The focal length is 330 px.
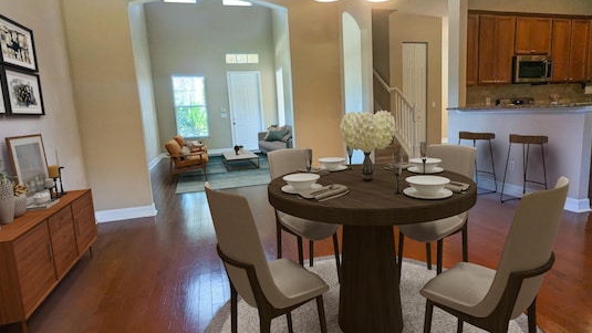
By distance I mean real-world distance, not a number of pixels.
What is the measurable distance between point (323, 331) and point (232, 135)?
28.6ft

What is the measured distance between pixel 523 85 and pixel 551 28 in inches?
38.4

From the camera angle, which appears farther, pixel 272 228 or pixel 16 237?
pixel 272 228

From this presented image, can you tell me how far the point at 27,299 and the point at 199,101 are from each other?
807cm

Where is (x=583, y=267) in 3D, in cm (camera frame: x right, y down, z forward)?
(208, 73, 229)

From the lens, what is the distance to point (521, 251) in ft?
3.56

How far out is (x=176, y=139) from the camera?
22.5ft

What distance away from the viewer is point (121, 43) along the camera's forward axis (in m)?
3.71

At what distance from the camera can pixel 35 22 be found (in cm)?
302

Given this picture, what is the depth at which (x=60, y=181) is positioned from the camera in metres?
2.83

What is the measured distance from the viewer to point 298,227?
211cm

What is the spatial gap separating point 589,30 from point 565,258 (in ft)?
17.0

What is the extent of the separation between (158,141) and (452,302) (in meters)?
8.94

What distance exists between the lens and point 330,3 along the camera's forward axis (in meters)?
4.28

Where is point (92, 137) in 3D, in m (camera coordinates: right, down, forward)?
(-2.29, -0.33, 3.80)

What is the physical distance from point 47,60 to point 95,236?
1731 mm

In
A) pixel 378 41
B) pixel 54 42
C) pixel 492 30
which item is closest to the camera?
pixel 54 42

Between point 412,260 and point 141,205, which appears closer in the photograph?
point 412,260

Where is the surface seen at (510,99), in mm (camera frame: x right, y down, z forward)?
(3677, -1156, 5433)

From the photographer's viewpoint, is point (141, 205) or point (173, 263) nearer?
point (173, 263)

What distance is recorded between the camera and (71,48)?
361 centimetres

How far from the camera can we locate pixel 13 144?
244 centimetres

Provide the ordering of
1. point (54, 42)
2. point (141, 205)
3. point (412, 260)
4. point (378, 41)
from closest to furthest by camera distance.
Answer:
point (412, 260) < point (54, 42) < point (141, 205) < point (378, 41)
